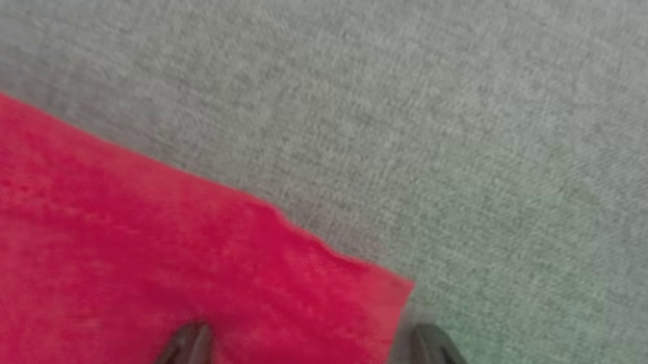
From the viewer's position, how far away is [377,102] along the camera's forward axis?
0.356ft

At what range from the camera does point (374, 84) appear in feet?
0.358

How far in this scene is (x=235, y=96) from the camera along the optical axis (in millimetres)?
106

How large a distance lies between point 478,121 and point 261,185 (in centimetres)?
4.6

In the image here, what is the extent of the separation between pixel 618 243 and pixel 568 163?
1.9cm

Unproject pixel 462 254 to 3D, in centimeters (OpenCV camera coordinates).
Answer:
(2.8, 1.4, 10.3)

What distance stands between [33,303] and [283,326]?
1.92 inches

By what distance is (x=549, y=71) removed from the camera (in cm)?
11.4

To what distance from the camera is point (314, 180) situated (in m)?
0.104

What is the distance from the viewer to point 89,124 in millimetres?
103

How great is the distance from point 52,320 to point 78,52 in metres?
0.053

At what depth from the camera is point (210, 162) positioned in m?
0.103

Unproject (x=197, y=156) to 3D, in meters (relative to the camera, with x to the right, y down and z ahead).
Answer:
(-0.025, -0.005, 0.103)

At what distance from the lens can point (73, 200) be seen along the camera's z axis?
100 millimetres

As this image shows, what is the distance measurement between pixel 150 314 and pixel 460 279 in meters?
0.062

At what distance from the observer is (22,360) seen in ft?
0.301

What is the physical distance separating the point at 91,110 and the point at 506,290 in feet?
0.294

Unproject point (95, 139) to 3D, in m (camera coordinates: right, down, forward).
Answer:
(-0.045, -0.008, 0.103)
